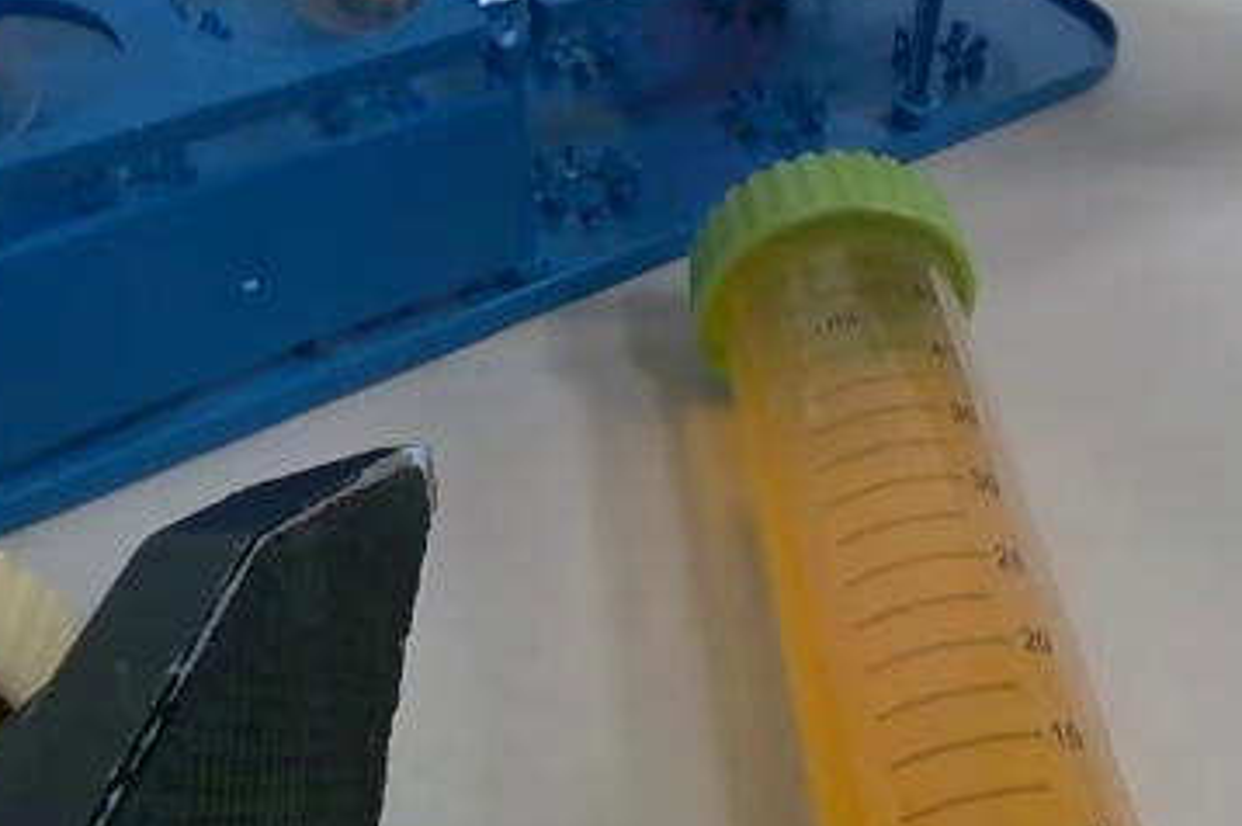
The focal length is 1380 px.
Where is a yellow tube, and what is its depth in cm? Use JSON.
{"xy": [921, 699], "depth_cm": 12.6}
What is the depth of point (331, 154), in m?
0.16
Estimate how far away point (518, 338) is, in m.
0.19
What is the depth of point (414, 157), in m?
0.17
